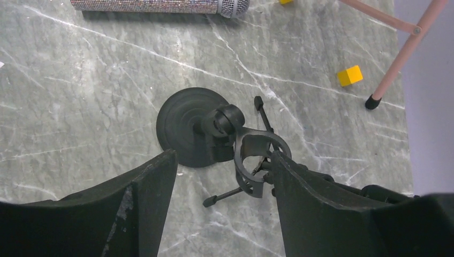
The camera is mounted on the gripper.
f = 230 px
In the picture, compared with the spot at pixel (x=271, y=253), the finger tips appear higher.
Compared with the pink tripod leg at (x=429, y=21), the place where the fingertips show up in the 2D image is lower.
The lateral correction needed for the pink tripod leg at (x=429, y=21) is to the right.
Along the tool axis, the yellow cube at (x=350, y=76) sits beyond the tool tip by 23.0 centimetres.
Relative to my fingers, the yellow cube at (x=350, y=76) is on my right.
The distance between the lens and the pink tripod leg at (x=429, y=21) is 26.9 centimetres.
